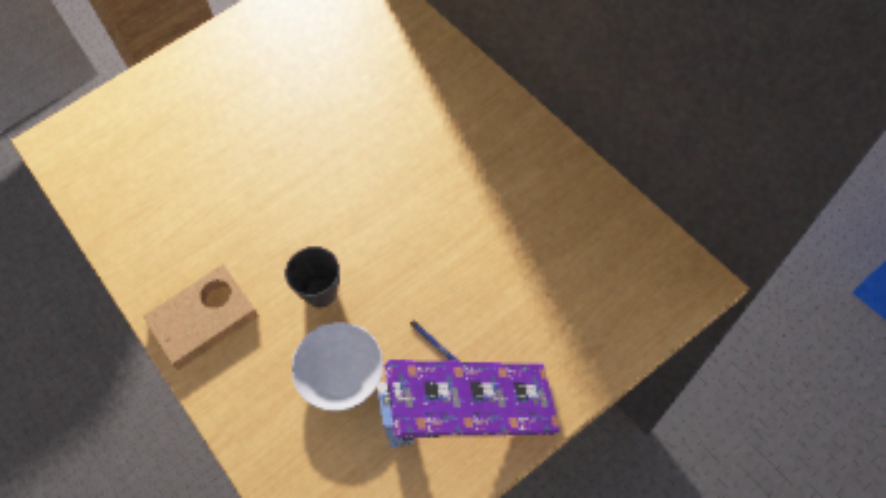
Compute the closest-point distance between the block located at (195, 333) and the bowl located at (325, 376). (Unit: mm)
99
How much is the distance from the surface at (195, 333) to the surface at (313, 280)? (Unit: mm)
194
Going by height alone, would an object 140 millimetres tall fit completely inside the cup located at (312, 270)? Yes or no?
no
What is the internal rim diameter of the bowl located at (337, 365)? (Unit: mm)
127
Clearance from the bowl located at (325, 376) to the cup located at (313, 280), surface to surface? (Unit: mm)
36
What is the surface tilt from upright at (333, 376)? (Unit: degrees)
88
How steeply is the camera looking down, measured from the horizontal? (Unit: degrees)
62
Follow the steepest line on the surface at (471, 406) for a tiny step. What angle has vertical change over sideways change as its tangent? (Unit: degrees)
30
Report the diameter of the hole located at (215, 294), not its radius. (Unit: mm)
48
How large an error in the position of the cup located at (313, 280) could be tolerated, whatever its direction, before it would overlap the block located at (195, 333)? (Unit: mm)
67
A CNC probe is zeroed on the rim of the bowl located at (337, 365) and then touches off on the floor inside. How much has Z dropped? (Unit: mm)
41
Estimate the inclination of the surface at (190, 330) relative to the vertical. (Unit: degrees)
89
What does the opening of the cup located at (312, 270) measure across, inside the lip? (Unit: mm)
76
